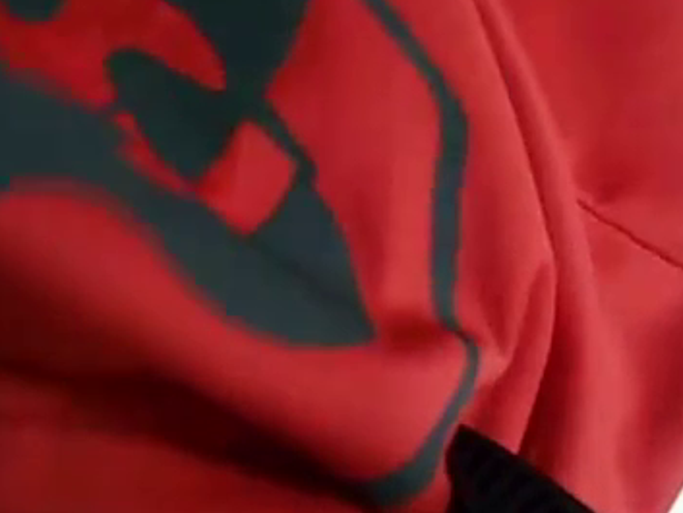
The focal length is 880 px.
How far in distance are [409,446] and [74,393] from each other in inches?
1.70

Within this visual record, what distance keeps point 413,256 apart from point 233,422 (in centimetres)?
3.8

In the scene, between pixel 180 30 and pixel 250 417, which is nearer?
pixel 250 417

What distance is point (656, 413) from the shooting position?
0.145 metres

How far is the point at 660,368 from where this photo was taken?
14.7cm

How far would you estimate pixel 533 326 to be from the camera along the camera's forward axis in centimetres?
13.7

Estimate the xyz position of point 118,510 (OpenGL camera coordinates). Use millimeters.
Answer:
(-26, -30, -107)

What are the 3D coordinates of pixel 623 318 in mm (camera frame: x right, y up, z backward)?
(49, -11, -148)

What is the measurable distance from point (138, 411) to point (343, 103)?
2.20 inches

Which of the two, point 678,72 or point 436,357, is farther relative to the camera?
point 678,72

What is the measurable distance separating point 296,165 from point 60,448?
5.2cm

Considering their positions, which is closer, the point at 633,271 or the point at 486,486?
the point at 486,486

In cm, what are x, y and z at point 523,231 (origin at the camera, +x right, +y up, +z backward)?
(2.9, 0.4, -13.9)

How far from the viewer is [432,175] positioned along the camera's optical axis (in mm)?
139

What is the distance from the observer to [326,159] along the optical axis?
135 mm

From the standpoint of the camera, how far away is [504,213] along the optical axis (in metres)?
0.139

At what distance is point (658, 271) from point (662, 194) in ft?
0.047

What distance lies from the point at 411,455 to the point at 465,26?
73 millimetres

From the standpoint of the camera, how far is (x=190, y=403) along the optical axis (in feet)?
0.372

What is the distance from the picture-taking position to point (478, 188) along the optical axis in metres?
0.140

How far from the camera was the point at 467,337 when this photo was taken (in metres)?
0.130
